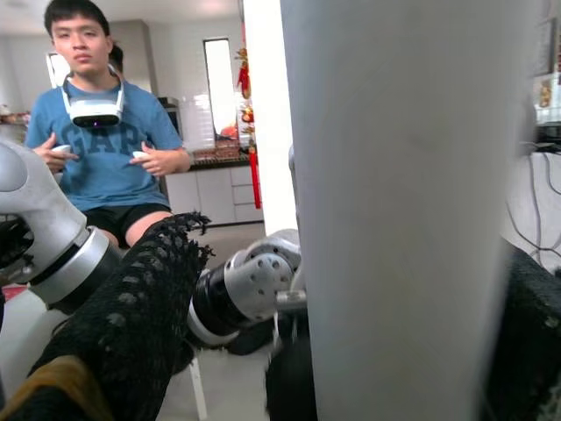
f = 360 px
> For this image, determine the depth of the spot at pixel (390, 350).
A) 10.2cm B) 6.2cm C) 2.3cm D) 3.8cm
B
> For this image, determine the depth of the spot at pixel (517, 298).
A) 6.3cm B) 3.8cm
A
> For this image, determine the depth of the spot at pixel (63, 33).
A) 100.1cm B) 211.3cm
A
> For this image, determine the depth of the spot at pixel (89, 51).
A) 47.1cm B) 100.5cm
B
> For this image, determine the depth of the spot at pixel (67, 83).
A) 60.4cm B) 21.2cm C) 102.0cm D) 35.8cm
C
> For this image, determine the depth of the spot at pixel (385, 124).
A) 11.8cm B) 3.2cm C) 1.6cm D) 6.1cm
D
